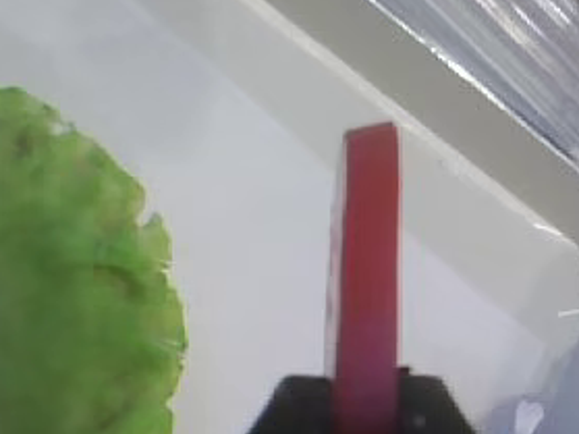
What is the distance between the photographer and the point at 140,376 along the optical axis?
237mm

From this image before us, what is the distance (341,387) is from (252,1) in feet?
0.62

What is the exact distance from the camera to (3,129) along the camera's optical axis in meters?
0.23

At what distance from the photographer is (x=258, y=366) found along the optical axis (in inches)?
10.85

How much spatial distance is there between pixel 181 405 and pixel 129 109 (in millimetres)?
78

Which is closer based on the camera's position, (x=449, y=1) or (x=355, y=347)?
(x=355, y=347)

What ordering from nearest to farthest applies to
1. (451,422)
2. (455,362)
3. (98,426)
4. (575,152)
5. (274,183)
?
(451,422)
(98,426)
(274,183)
(455,362)
(575,152)

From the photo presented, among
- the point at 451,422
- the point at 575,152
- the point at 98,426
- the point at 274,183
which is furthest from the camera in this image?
the point at 575,152

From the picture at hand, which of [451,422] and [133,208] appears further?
[133,208]

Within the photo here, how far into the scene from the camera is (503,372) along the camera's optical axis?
1.019 ft

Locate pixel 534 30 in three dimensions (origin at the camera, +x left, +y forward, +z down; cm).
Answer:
(-7.6, 31.1, -5.8)

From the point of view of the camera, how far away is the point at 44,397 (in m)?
0.23

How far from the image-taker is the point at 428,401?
108mm

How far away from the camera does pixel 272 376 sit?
0.28 meters

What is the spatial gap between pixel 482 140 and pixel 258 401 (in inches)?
3.98

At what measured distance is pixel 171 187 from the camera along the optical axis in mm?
269

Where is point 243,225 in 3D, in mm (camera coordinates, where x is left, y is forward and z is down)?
(12, 277, 2)

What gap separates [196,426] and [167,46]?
10.0 cm

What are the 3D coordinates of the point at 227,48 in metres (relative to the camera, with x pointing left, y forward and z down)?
(0.017, 0.278, -0.045)

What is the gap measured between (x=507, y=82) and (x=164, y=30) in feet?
0.36

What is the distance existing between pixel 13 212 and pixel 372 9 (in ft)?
0.35

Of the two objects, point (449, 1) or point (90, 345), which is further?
point (449, 1)

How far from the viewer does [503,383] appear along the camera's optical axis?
31.1 cm
